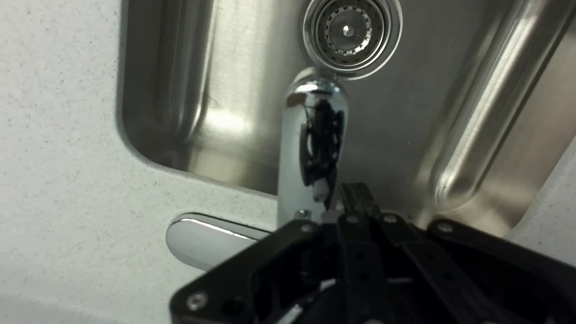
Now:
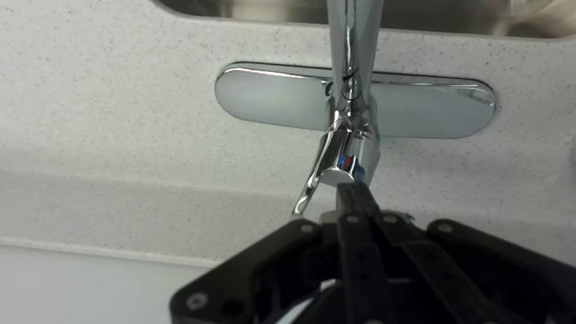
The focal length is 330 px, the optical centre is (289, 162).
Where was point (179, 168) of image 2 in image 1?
[106, 297]
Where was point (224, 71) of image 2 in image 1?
[180, 219]
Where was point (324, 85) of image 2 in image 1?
hidden
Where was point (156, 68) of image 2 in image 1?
[114, 202]
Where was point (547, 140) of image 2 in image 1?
out of view
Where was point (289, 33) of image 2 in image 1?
[247, 199]
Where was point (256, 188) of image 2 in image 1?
out of view
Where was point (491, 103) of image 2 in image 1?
hidden
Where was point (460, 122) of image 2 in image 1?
hidden
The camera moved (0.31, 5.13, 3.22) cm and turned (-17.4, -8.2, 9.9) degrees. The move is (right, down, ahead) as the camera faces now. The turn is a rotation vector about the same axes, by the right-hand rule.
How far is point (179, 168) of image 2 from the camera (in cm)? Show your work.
Match in image 1: (106, 297)
Lens distortion: small
Without the rotation = (106, 297) rotated by (17.4, 8.2, -9.9) degrees = (189, 207)
Shift in y = 207 − 168 = 39 px
Pixels from centre = 207 − 162 = 45 px
Depth = (focal length × move down − pixels from centre × move ahead) / shift = (330 × 5.13 − 45 × 3.22) / 39 = (1692.9 − 144.9) / 39 = 1548 / 39 = 39.7 cm
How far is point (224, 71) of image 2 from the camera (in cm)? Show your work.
Match in image 1: (180, 219)
Lens distortion: small
Without the rotation = (180, 219) rotated by (17.4, 8.2, -9.9) degrees = (234, 131)
Shift in y = 131 − 71 = 60 px
Pixels from centre = 131 − 162 = -31 px
Depth = (focal length × move down − pixels from centre × move ahead) / shift = (330 × 5.13 − (-31) × 3.22) / 60 = (1692.9 − (-99.82)) / 60 = 1792.72 / 60 = 29.9 cm
